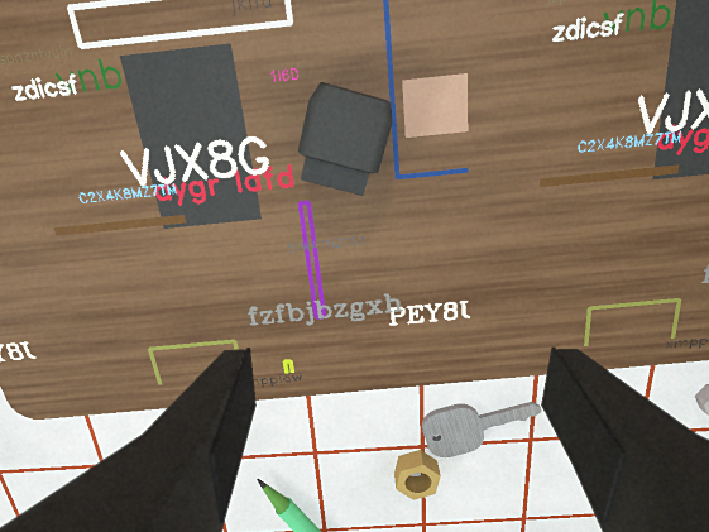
Question: is the surface at (324, 327) behind the pen at (307, 530) depth-wise
Answer in JSON.
Answer: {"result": false}

Question: distance from camera to the surface at (169, 72), in cm? Answer in JSON.
Answer: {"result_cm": 17.3}

Question: At what distance from the camera does the nut at (420, 482) appear, in cm? Answer in JSON.
Answer: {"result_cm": 24.2}

Question: Quick one: the key at (468, 426) or the plug at (344, 138), which is farther out from the camera? Answer in JSON.
Answer: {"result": "key"}

Question: Camera distance of the surface at (699, 247), in cm? Answer in JSON.
Answer: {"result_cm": 20.1}

Question: Need to know the nearer one: the surface at (307, 356) or the surface at (422, 72). Answer in JSON.
Answer: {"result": "surface at (422, 72)"}

Question: In this picture, how far from the camera is the surface at (367, 195), in cm? Answer in JSON.
Answer: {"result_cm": 19.1}

